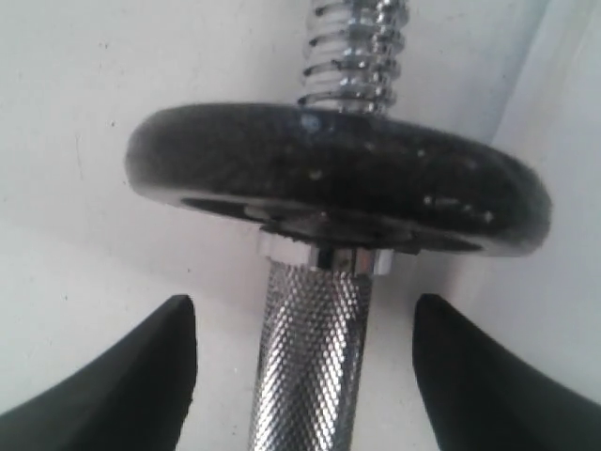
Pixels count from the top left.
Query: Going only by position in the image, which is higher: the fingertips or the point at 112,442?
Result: the fingertips
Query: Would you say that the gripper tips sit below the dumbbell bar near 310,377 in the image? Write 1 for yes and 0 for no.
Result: 0
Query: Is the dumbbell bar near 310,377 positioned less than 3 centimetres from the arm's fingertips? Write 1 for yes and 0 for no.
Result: 1
